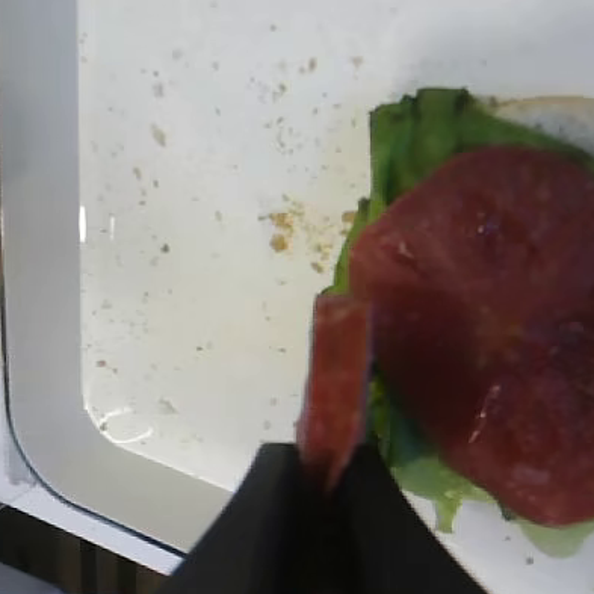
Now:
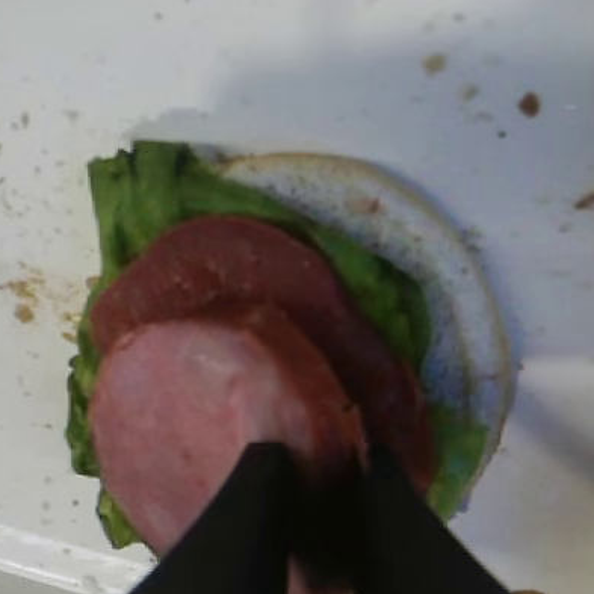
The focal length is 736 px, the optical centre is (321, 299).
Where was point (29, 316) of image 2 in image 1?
[283, 246]
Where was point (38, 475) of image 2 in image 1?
[264, 395]
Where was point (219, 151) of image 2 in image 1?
[492, 96]
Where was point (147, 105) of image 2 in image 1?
[429, 52]
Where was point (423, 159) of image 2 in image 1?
out of view
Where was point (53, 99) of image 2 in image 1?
[341, 46]
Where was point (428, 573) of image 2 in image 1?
on the gripper
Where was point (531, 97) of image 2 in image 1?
out of view
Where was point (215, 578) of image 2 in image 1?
on the gripper
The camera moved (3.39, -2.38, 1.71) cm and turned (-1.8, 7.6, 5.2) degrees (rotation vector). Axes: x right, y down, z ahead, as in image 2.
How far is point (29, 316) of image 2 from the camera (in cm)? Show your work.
Same point in image 1: (283, 246)
Lens distortion: small
Corrected for the turn = (283, 246) rotated by (1.8, -7.6, -5.2) degrees = (178, 230)
Parallax in x = 178 - 29 = 149 px
Pixels from centre = 178 - 321 = -143 px
Depth = (focal length · move right - pixels from centre · move ahead) / parallax = (736 · 3.39 - (-143) · 1.71) / 149 = (2495.04 - (-244.53)) / 149 = 2739.57 / 149 = 18.4 cm
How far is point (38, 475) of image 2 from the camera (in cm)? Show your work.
Same point in image 1: (264, 395)
Lens distortion: small
Corrected for the turn = (264, 395) rotated by (1.8, -7.6, -5.2) degrees = (173, 382)
Parallax in x = 173 - 38 = 135 px
Pixels from centre = 173 - 321 = -148 px
Depth = (focal length · move right - pixels from centre · move ahead) / parallax = (736 · 3.39 - (-148) · 1.71) / 135 = (2495.04 - (-253.08)) / 135 = 2748.12 / 135 = 20.4 cm
